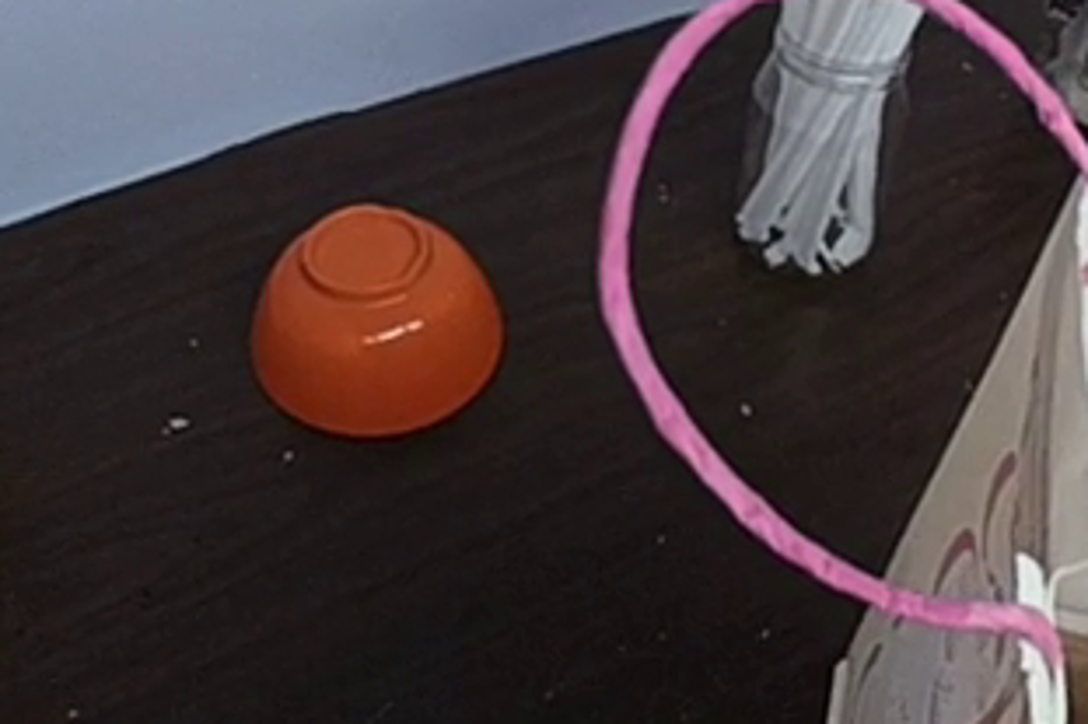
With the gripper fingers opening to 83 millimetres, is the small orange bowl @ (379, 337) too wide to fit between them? yes
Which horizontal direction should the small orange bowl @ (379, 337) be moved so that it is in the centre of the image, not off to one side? right
